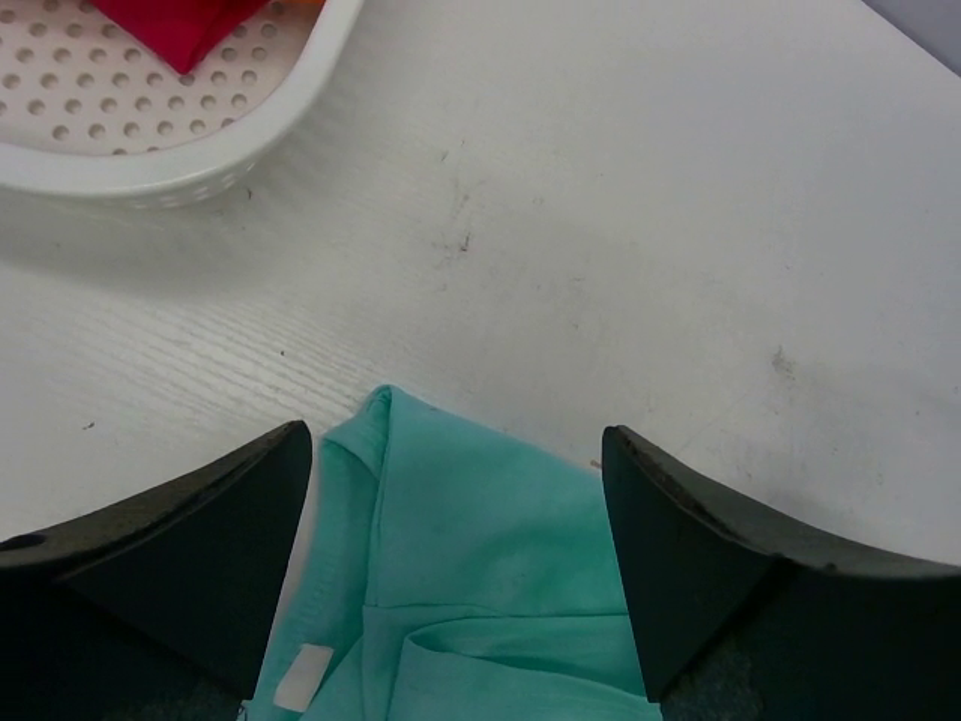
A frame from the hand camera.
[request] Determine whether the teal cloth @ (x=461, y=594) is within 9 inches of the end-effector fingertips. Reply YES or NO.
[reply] YES
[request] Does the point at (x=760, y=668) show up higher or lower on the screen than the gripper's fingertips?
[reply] lower
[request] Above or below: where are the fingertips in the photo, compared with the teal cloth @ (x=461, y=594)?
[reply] above
